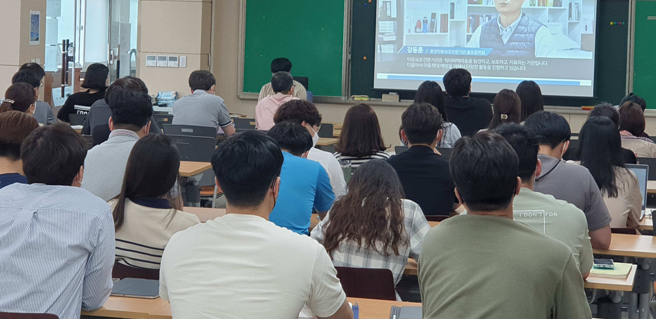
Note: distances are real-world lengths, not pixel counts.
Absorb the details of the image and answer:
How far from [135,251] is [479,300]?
4.96ft

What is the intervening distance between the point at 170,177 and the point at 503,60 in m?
7.86

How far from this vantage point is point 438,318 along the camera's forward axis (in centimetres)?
229

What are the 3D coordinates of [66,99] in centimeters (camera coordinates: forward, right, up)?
(786, -227, 52)

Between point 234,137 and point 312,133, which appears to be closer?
point 234,137

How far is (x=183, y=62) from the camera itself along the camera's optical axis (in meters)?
11.1

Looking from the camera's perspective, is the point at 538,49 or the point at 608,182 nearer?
the point at 608,182

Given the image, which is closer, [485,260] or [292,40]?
[485,260]

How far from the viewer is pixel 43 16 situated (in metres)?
9.00

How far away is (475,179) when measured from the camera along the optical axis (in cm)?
229

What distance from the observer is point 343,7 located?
35.7 feet

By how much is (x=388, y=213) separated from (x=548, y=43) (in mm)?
7603

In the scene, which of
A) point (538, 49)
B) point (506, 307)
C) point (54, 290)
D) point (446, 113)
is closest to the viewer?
point (506, 307)

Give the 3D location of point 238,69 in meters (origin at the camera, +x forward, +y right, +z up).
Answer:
(11.31, -1.11, 1.11)

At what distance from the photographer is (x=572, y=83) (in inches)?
410

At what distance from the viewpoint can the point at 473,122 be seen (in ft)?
23.9

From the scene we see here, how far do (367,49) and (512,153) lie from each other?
8.72 meters

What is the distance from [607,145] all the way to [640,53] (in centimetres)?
635

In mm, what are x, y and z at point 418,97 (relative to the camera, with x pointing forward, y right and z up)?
(6835, 668, 459)

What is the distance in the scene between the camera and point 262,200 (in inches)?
94.8

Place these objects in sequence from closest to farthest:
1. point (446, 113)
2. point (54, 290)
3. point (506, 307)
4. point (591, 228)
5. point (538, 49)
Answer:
point (506, 307) → point (54, 290) → point (591, 228) → point (446, 113) → point (538, 49)

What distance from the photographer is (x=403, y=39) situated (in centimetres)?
1081

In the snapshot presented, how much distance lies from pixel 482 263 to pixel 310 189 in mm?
1903
